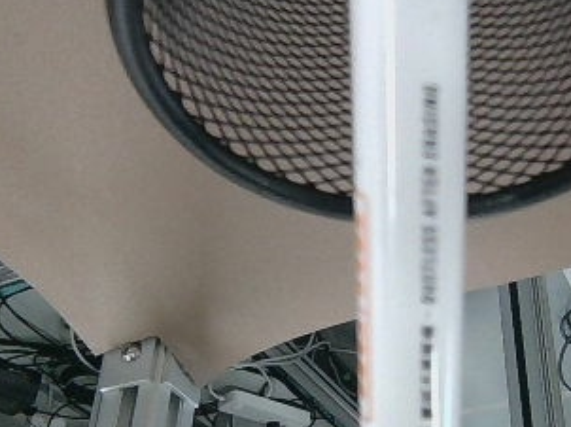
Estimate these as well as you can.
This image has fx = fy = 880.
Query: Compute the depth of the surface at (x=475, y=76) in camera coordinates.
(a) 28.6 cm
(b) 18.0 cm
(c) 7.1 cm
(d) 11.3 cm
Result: b
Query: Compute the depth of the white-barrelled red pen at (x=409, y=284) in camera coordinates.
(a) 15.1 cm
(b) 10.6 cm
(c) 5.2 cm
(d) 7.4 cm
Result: b
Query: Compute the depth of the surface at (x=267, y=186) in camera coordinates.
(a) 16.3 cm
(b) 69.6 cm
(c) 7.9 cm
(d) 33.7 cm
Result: a
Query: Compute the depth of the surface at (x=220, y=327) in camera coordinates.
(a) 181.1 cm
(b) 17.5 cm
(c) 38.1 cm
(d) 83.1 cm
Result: c
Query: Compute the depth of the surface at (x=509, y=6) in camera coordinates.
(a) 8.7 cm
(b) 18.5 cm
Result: b
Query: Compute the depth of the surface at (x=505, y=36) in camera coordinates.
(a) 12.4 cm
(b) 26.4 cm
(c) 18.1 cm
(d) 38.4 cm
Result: c
